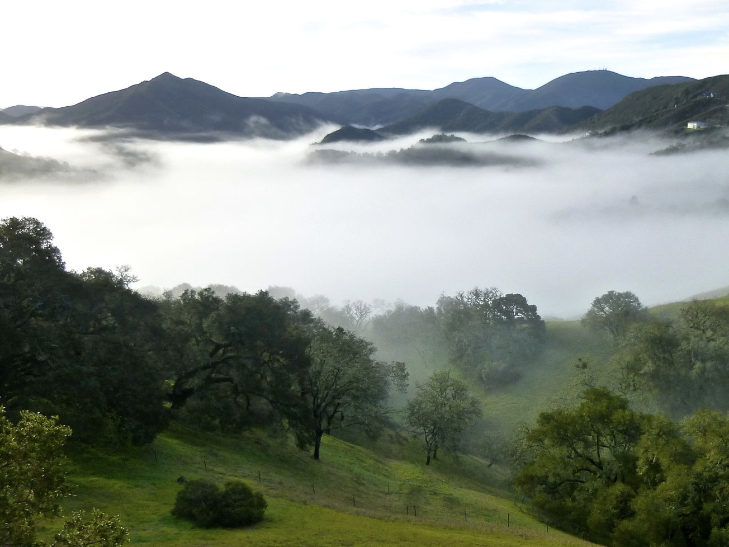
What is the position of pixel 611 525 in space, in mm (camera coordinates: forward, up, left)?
(41852, -16528, -16246)

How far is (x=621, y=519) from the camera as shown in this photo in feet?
136

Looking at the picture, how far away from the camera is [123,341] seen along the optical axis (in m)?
40.2

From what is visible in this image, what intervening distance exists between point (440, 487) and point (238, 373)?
1771cm

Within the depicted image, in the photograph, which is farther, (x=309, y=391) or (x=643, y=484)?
(x=309, y=391)

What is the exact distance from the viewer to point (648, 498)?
3871 centimetres

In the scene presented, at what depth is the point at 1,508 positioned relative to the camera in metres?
12.7

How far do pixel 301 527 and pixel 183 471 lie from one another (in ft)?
37.3

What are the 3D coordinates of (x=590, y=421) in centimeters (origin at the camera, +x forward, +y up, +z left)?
(4619, -1074, -1637)

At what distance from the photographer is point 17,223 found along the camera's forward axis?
37433mm

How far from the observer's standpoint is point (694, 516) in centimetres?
3784

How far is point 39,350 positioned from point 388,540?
2034 centimetres

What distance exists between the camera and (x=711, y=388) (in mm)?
70776

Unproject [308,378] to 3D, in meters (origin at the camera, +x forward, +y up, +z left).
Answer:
(53.24, -8.51, 4.44)

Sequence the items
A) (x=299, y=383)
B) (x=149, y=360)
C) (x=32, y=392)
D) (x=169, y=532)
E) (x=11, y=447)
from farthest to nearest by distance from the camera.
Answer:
(x=299, y=383)
(x=149, y=360)
(x=32, y=392)
(x=169, y=532)
(x=11, y=447)

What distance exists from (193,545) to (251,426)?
71.3 ft

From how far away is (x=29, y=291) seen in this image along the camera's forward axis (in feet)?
122

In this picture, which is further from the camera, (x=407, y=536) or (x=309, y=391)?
(x=309, y=391)

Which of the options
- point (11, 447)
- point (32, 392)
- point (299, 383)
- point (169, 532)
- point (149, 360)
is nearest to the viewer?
point (11, 447)

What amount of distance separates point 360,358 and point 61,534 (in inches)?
1844

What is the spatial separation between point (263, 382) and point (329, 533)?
813 inches

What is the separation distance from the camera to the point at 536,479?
47931 mm

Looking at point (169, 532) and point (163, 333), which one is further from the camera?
point (163, 333)
